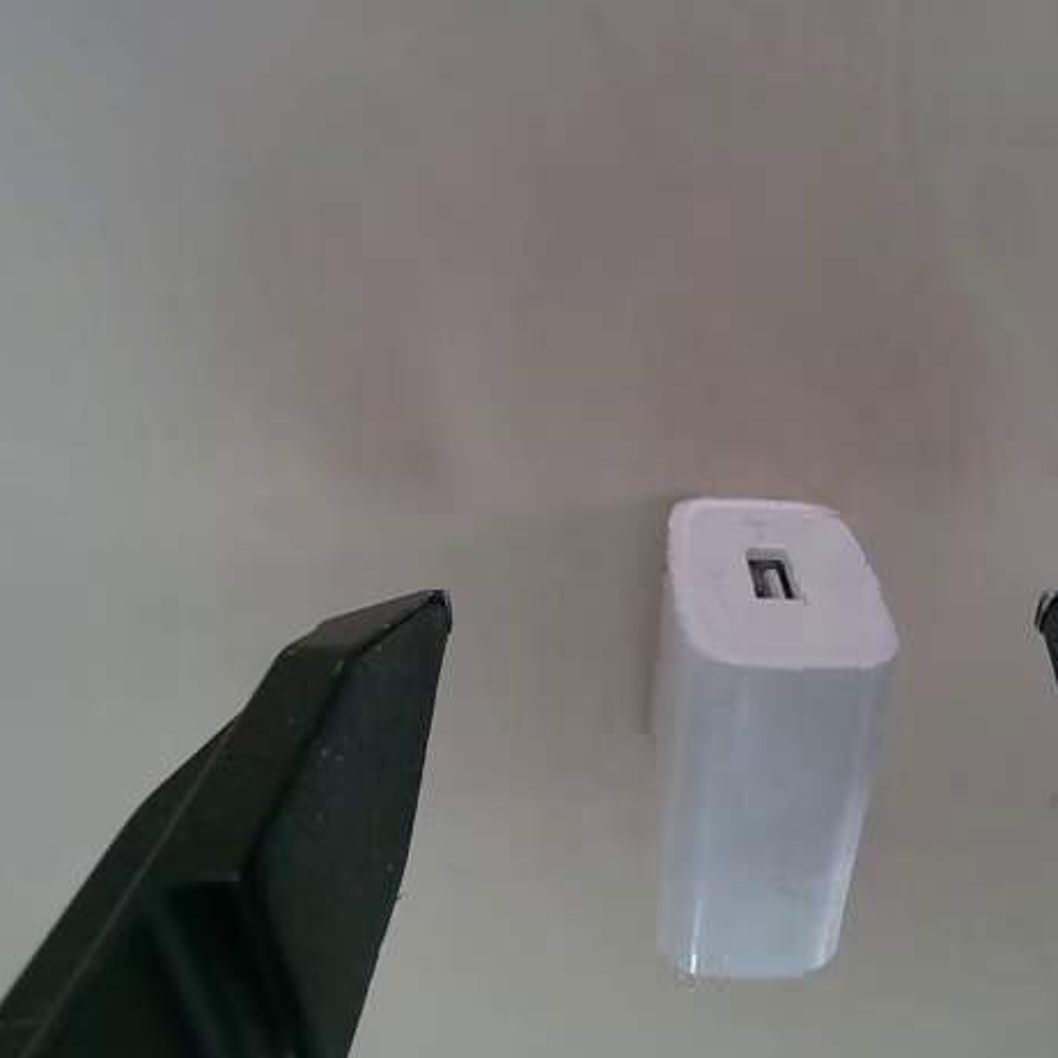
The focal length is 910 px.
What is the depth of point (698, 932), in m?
0.105
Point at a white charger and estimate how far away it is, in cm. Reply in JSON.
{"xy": [765, 756], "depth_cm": 9.2}
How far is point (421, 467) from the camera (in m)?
0.115
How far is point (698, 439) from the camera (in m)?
0.115
